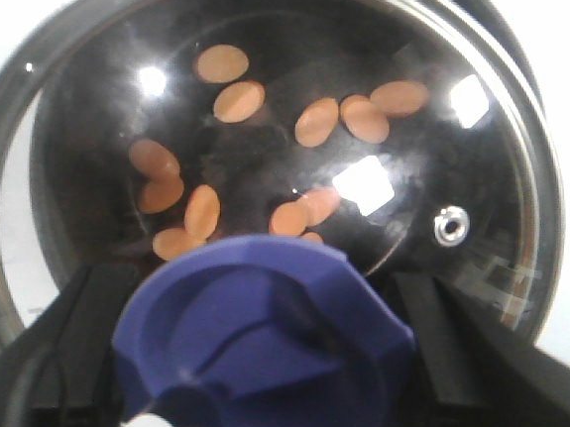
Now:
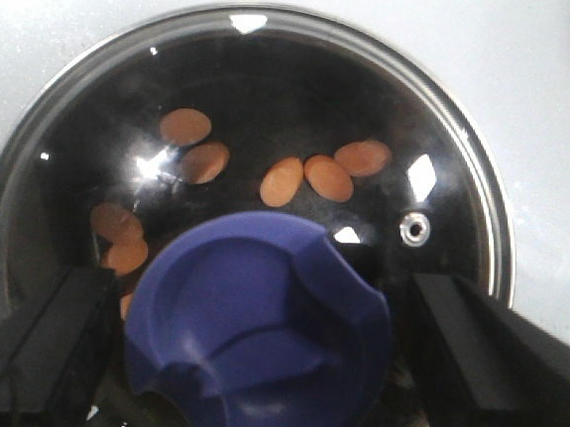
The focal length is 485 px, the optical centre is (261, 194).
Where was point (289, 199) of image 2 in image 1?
[323, 140]
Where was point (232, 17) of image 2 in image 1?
out of view
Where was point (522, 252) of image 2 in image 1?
hidden
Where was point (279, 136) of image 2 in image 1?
[315, 75]
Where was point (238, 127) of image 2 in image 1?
[274, 65]
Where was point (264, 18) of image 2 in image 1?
out of view
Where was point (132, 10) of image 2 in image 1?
out of view
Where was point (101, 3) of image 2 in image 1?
out of view
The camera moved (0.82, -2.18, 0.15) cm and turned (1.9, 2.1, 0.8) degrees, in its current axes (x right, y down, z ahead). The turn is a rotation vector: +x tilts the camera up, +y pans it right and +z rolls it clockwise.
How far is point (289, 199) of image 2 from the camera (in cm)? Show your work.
Match in image 1: (323, 140)
Lens distortion: small
Without the rotation = (323, 140) rotated by (-1.9, -2.1, -0.8) degrees = (304, 156)
Shift in y = 156 - 199 = -43 px
Pixels from centre = 156 - 194 = -38 px
Depth = (focal length * move down - pixels from centre * move ahead) / shift = (485 * (-2.18) - (-38) * 0.15) / (-43) = (-1057.3 - (-5.7)) / (-43) = -1051.6 / (-43) = 24.5 cm
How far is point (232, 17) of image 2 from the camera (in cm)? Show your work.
Match in image 1: out of view, so can't triangulate
Estimated depth: about 14.8 cm
